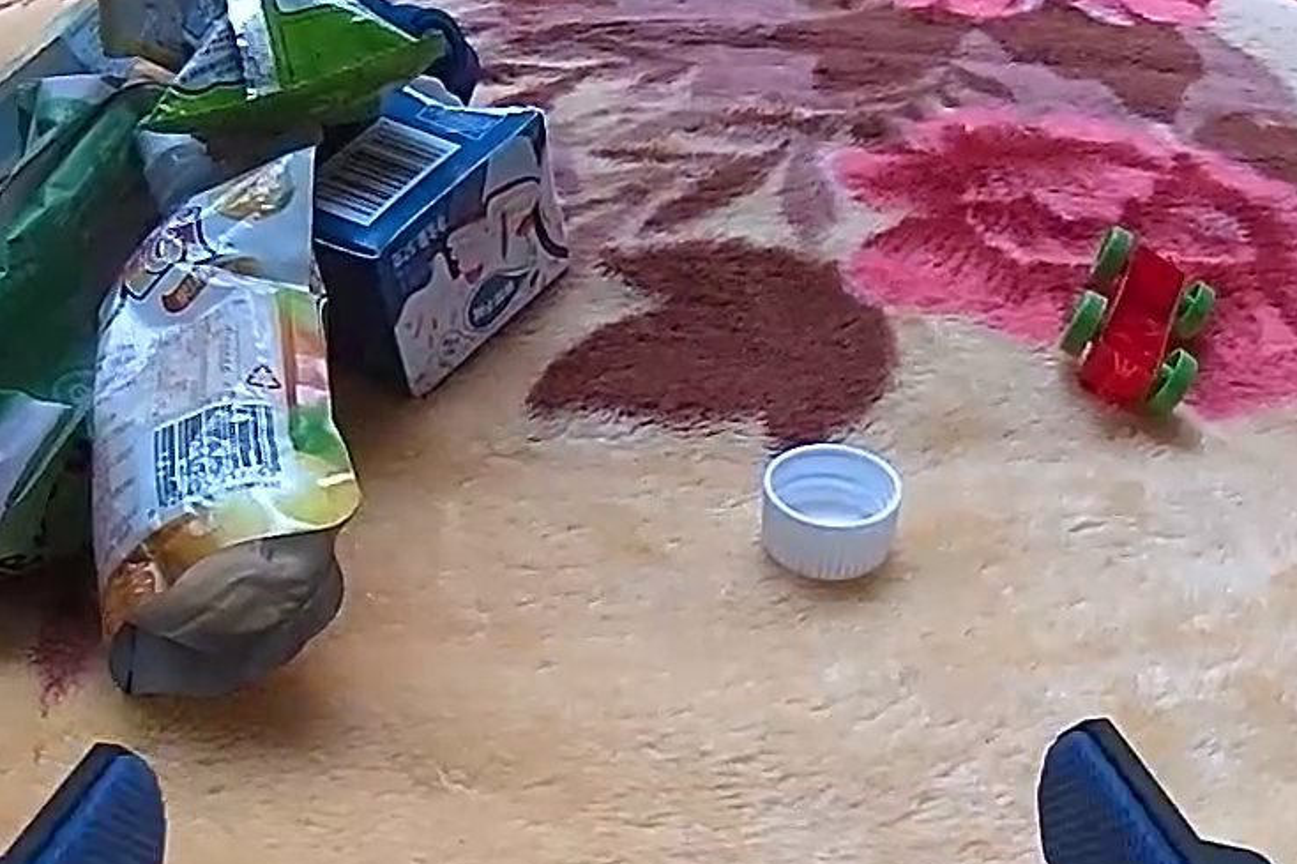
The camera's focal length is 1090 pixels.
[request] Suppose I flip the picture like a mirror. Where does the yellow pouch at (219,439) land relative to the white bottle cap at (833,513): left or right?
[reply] Right.
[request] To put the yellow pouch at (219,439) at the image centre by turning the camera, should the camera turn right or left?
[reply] Left.
